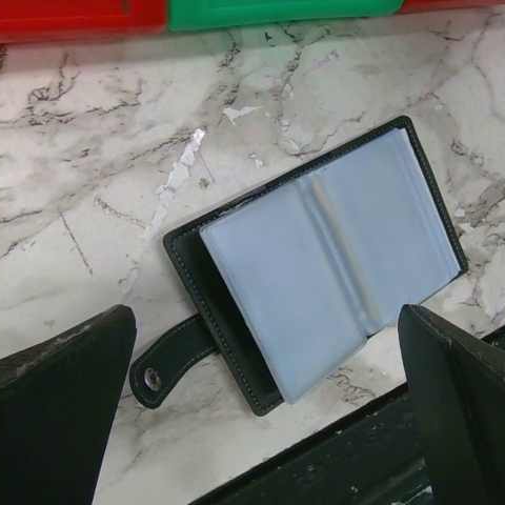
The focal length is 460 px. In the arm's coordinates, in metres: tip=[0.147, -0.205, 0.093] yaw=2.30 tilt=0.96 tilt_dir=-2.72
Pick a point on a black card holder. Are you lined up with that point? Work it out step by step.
Black card holder: pixel (213, 331)
Going straight down, the gripper lands at: (212, 301)
Error right in the image ≈ 0.000 m
Error up in the image ≈ -0.015 m
Image right, in the arm's axes = (cos(yaw), sin(yaw)) = (cos(2.30), sin(2.30)) = (-0.666, 0.746)
Image up, in the arm's axes = (-sin(yaw), cos(yaw)) = (-0.746, -0.666)
Move = error right · image right + error up · image up = 0.000 · (-0.666, 0.746) + (-0.015) · (-0.746, -0.666) = (0.011, 0.010) m
Target = tip + move = (0.147, -0.205) + (0.011, 0.010) = (0.158, -0.195) m
Distance to move = √(0.011² + 0.010²) = 0.015 m
Lined up (within 0.02 m)? 0.015 < 0.02, so yes
